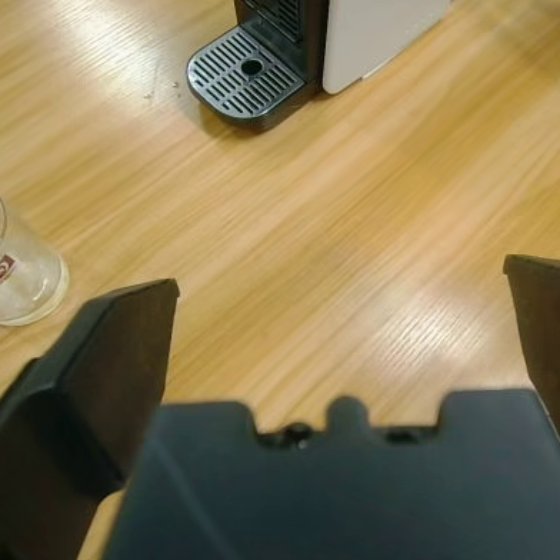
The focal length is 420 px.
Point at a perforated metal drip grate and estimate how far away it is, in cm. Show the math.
Location: (235, 73)
Opposite edges: (204, 48), (273, 108)
Size in the image = √((273 − 204)² + (108 − 48)²) = 91 px
Real size ≈ 8.1 cm
Depth = focal length × real size / size in the image = 420 × 8.1 / 91 = 37.4 cm
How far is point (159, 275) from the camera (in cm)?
32.6
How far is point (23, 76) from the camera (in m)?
0.360
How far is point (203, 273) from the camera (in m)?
0.329
